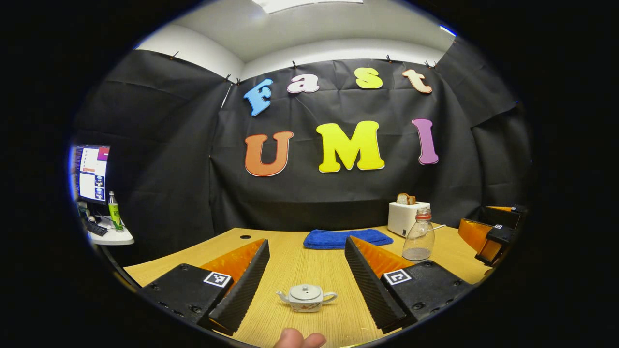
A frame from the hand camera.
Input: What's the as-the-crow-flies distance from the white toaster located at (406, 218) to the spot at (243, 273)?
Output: 0.581 m
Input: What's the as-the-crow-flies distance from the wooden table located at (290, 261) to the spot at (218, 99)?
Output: 1.195 m
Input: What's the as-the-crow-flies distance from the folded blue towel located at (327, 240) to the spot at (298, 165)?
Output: 0.420 m
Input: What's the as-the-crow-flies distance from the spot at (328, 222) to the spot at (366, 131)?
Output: 0.538 m
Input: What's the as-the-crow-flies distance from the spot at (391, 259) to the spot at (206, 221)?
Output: 0.898 m
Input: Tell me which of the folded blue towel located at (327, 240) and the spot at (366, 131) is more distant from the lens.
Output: the spot at (366, 131)
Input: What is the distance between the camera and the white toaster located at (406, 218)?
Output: 0.471 m
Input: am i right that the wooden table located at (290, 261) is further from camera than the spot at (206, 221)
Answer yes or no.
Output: no
